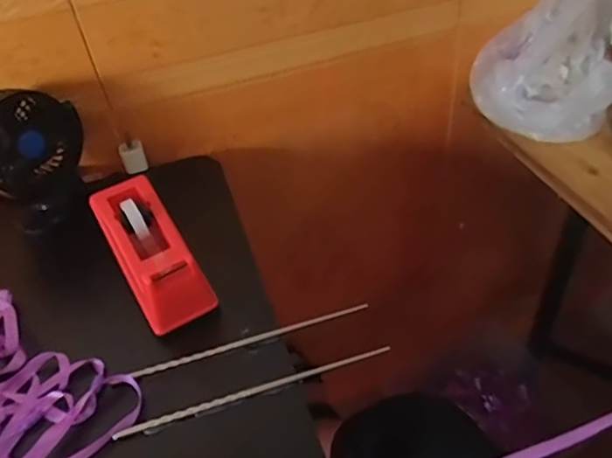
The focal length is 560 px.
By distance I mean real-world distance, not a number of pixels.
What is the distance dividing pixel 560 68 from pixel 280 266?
1.606 ft

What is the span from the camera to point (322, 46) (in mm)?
684

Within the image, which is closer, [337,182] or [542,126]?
[542,126]

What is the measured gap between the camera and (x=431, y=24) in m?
0.734

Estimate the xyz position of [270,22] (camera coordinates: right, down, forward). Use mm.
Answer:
(-42, -244, 665)

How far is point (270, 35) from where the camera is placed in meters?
0.674

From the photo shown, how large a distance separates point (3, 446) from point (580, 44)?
2.510 ft

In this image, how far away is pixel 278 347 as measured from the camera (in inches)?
18.77

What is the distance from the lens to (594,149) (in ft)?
2.190

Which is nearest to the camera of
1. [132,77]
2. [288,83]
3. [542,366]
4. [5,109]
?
[5,109]

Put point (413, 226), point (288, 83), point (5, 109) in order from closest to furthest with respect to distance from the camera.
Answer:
point (5, 109)
point (288, 83)
point (413, 226)

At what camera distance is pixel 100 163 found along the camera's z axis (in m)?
0.677

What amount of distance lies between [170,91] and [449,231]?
560 millimetres

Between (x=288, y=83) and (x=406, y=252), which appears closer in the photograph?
(x=288, y=83)

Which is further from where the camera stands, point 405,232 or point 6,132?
point 405,232

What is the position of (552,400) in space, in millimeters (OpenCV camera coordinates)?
(501, 349, 1144)

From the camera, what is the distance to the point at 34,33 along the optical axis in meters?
0.577

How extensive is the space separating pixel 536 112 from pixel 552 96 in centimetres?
6.3

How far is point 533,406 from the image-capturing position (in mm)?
1156

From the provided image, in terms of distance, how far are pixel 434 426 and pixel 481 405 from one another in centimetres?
62.6

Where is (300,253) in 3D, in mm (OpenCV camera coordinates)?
(-9, 40, 911)

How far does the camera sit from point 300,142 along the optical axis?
79.8cm

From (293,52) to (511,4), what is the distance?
1.352 ft
